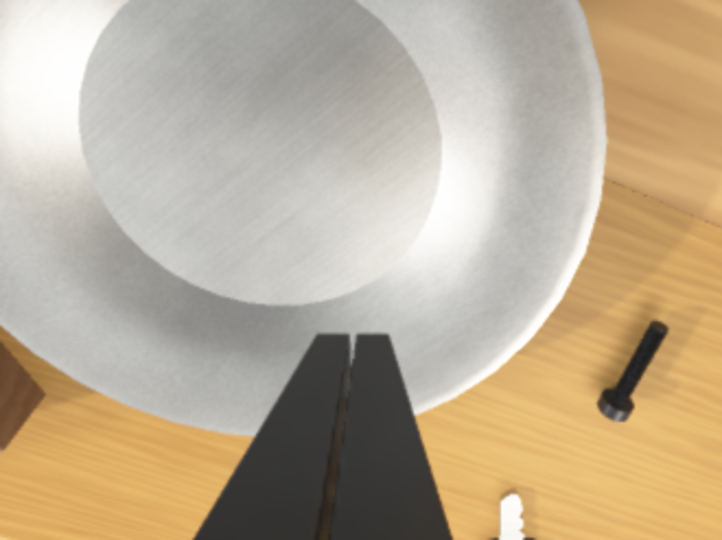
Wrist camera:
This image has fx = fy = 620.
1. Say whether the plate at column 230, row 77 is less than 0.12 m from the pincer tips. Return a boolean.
True
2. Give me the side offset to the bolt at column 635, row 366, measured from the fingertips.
0.071 m right
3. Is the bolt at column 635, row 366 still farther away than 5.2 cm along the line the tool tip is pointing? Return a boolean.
False
